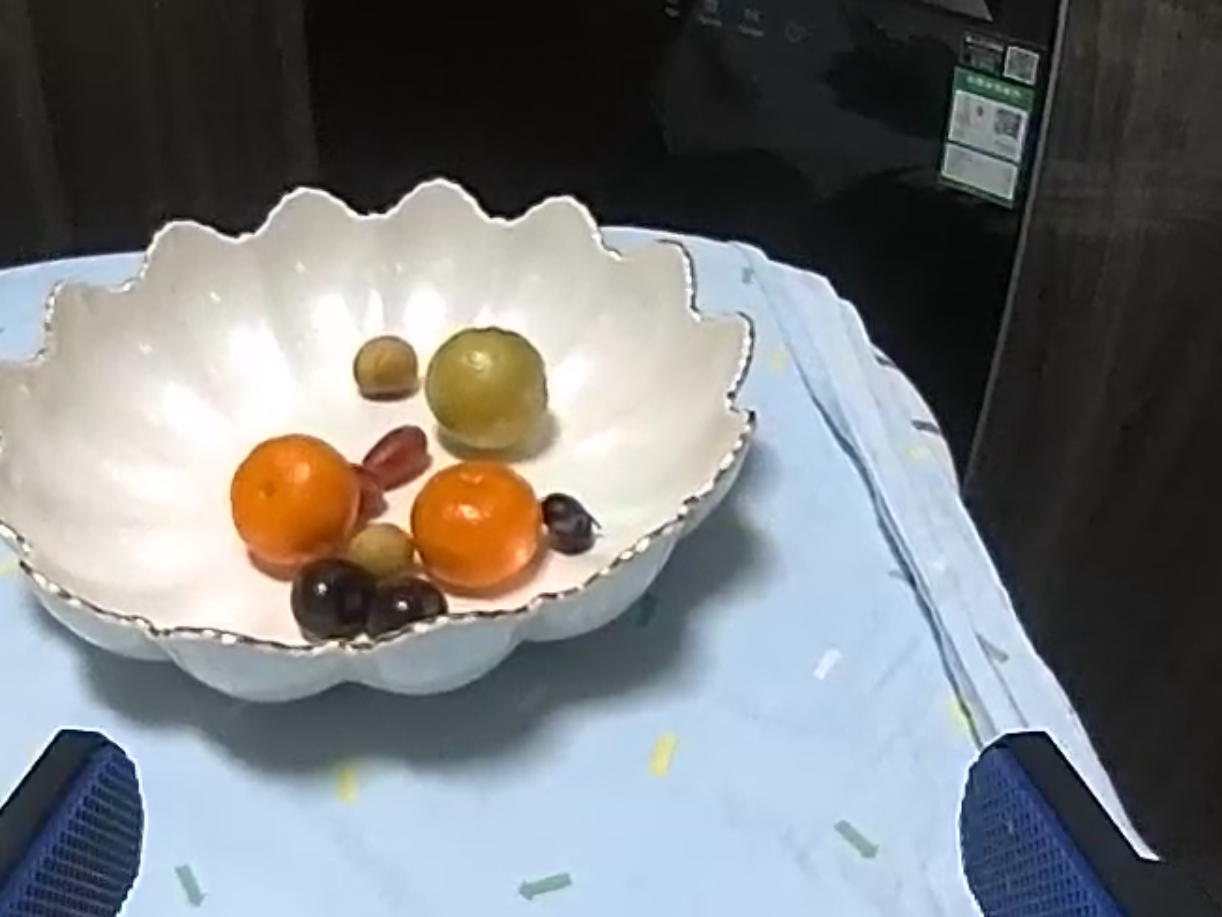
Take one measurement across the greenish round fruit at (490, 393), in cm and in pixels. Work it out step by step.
Physical size ≈ 4.7 cm
Opposite edges: (424, 393), (548, 393)
Size in pixels = 548 − 424 = 124 px
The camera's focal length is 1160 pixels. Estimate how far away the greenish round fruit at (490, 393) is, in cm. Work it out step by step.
Distance = focal length × physical size / size in pixels = 1160 × 4.7 / 124 = 44.0 cm
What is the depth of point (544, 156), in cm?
77.2
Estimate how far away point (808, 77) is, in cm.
60.3
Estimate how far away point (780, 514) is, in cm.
42.8
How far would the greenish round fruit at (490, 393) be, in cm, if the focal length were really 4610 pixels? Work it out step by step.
Distance = focal length × physical size / size in pixels = 4610 × 4.7 / 124 = 174.7 cm
